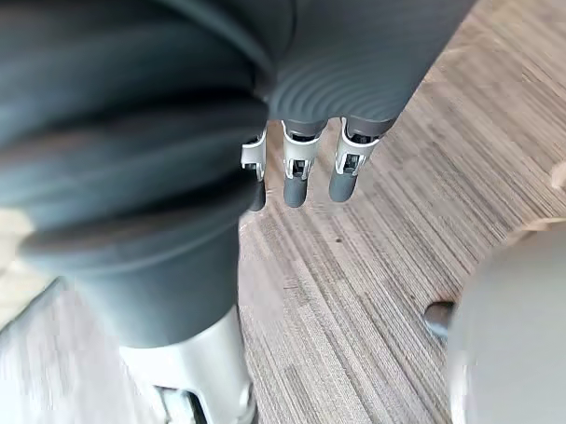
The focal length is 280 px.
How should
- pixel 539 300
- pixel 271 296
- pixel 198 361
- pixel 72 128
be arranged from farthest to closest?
pixel 271 296 → pixel 539 300 → pixel 198 361 → pixel 72 128

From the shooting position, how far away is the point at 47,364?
1.100 m

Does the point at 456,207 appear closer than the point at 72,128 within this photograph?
No

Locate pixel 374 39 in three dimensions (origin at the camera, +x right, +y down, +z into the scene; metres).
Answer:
(0.021, -0.040, 0.068)

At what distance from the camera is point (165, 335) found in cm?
5.8

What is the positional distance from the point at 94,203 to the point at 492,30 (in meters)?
0.845

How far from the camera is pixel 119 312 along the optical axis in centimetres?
5.5

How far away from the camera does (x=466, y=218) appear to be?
1.831 feet

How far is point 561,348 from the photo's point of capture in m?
0.148

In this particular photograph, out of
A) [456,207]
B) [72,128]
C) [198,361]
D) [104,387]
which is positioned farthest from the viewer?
[104,387]

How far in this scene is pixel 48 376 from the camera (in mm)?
1079

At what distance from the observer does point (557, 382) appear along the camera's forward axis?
0.146 metres

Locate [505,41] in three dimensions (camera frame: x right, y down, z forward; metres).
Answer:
(0.465, -0.355, 0.610)

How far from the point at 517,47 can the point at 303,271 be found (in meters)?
0.654

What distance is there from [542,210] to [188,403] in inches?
26.54

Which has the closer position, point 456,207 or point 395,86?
point 395,86

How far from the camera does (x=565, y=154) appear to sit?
524 millimetres

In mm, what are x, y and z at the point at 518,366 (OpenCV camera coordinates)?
(139, 91, 162)

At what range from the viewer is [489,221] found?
1.784 ft

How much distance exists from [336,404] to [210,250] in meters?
0.677

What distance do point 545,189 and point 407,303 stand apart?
12.72 inches

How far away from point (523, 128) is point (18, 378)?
1970mm

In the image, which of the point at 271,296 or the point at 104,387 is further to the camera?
the point at 104,387
